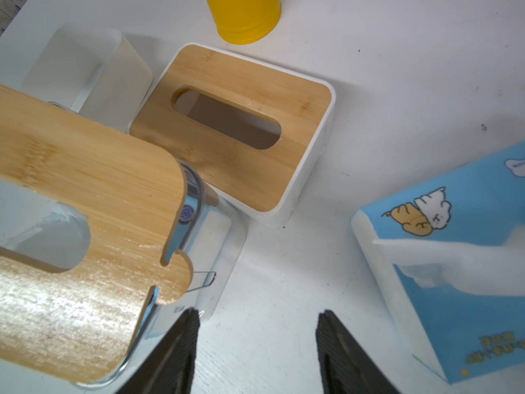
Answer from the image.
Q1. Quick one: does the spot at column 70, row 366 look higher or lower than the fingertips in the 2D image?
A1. Lower.

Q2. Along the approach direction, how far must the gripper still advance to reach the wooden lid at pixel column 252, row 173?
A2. Approx. 10.3 centimeters.

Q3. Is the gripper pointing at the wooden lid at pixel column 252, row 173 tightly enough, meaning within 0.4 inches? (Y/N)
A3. N.

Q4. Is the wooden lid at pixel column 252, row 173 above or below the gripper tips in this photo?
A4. Above.

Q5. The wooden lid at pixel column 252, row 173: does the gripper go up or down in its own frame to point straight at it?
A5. Up.

